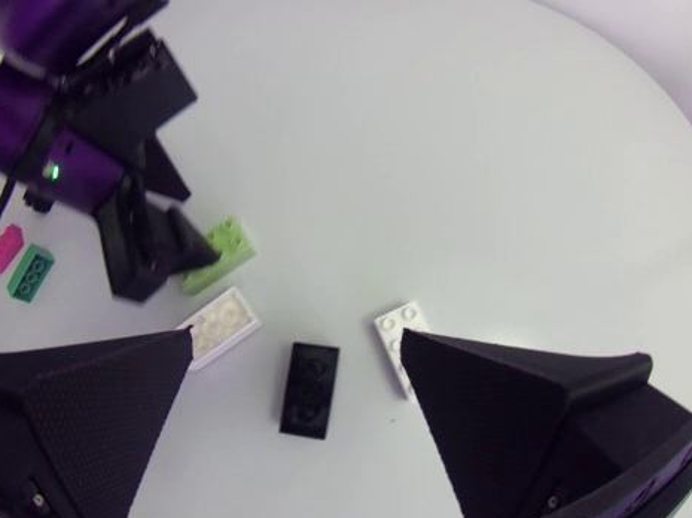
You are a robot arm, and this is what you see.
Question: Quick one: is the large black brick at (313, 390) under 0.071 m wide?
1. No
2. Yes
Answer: 2. Yes

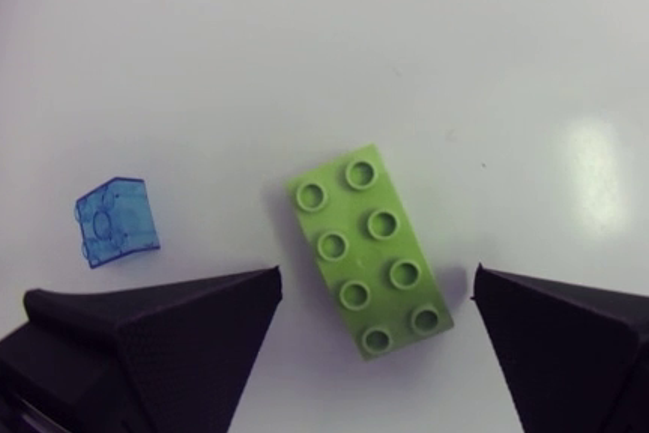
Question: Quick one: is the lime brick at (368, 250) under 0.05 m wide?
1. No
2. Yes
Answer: 2. Yes

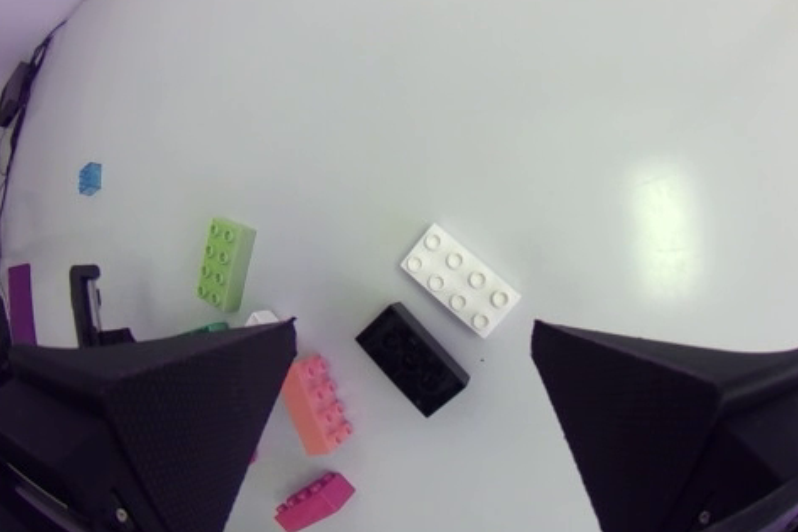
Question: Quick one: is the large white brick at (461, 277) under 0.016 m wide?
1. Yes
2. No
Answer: 2. No

